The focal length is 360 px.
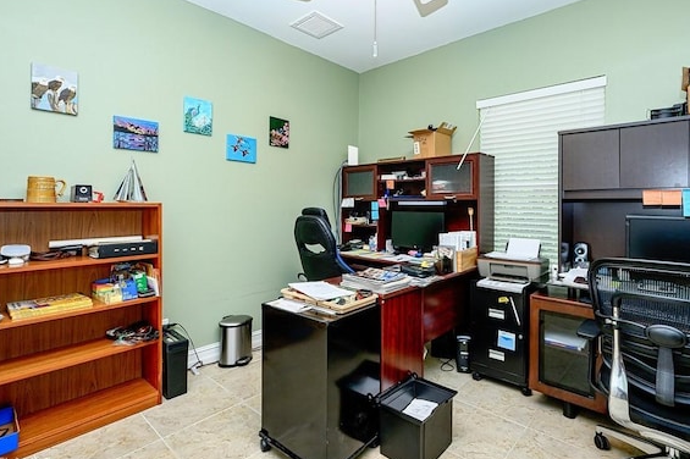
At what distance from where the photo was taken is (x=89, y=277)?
8.04 feet

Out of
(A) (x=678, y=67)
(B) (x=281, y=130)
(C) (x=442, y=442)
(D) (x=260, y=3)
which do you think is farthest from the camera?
(B) (x=281, y=130)

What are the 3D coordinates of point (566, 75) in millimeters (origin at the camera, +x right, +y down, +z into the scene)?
(1767, -1236, 2754)

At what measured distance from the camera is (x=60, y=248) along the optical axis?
87.2 inches

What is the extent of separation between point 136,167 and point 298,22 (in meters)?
1.81

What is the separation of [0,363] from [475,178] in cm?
336

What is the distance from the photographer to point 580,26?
8.77 feet

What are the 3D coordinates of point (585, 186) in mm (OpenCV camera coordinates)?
(1572, -285, 2268)

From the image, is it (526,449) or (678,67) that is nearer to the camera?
(526,449)

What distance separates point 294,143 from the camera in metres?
3.63

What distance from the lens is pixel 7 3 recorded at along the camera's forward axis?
82.8 inches

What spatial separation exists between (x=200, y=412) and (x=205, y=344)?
77cm

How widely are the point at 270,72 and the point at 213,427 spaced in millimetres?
2918

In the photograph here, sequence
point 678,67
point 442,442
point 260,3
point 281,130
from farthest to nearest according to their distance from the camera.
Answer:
point 281,130, point 260,3, point 678,67, point 442,442

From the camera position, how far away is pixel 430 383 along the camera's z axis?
2.09 meters

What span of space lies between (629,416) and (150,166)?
315cm

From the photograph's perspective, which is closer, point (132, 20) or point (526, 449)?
point (526, 449)

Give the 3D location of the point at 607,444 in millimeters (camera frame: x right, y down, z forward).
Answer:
(1395, 1141, 1883)

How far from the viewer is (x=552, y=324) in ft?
7.60

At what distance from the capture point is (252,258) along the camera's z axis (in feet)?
11.0

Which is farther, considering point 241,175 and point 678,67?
point 241,175

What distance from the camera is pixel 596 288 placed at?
5.21ft

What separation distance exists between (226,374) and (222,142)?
189cm
